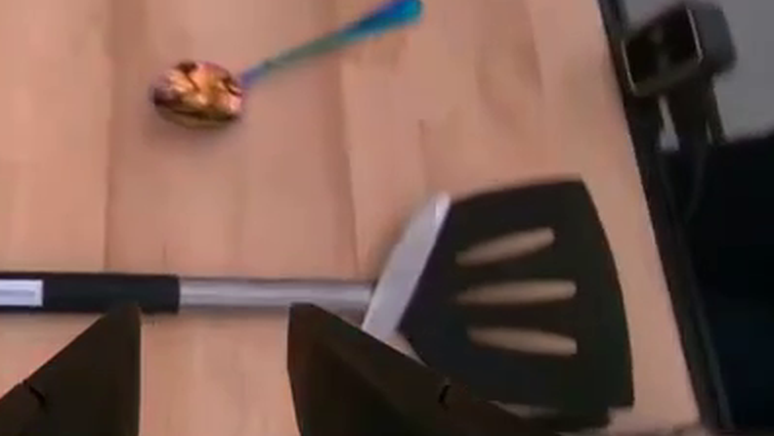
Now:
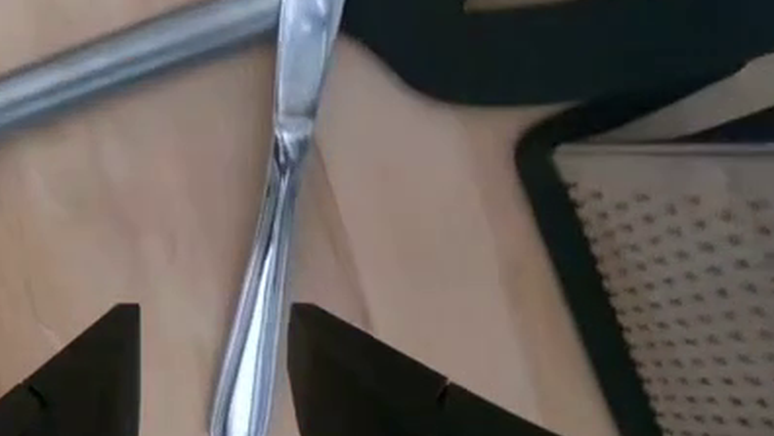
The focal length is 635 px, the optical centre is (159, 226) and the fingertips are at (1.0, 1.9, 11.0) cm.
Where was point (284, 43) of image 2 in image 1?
[367, 321]
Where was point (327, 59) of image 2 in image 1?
[388, 337]
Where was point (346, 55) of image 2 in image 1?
[397, 341]
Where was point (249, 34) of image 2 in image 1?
[349, 308]
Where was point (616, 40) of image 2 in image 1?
[544, 381]
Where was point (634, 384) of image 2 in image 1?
out of view
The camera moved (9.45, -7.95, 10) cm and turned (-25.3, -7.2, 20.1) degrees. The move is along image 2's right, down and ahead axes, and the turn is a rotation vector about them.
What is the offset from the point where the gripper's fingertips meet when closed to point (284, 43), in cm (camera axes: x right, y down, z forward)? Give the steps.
Match in image 1: (367, 321)
Lens distortion: small
Corrected for the turn = (367, 321) rotated by (25.3, 7.2, -20.1) degrees = (445, -67)
Disparity in x = 445 - 284 = 161 px
Pixels from centre = 445 - 159 = 286 px
Depth = (focal length × move right - pixels from centre × move ahead) / disparity = (635 × 9.45 - 286 × 10) / 161 = (6000.75 - 2860) / 161 = 3140.75 / 161 = 19.5 cm
Right of the camera = (x - centre x) × depth / focal length = (284 - 159) × 19.5 / 635 = 3.8 cm
Down from the camera = (y - centre y) × depth / focal length = (43 - 226) × 19.5 / 635 = -5.6 cm
From the fingertips = (right, down, depth) - fingertips = (3.8, -5.6, 19.5) - (1.0, 1.9, 11.0) = (2.8, -7.5, 8.5) cm
Between the fingers? no
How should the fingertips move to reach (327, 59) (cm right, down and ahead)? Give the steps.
Match in image 1: (388, 337)
Lens distortion: small
Corrected for the turn = (388, 337) rotated by (25.3, 7.2, -20.1) degrees = (472, -58)
Disparity in x = 472 - 327 = 145 px
Pixels from centre = 472 - 159 = 313 px
Depth = (focal length × move right - pixels from centre × move ahead) / disparity = (635 × 9.45 - 313 × 10) / 145 = (6000.75 - 3130) / 145 = 2870.75 / 145 = 19.8 cm
Right of the camera = (x - centre x) × depth / focal length = (327 - 159) × 19.8 / 635 = 5.2 cm
Down from the camera = (y - centre y) × depth / focal length = (59 - 226) × 19.8 / 635 = -5.2 cm
From the fingertips = (right, down, depth) - fingertips = (5.2, -5.2, 19.8) - (1.0, 1.9, 11.0) = (4.2, -7.1, 8.8) cm
Between the fingers? no
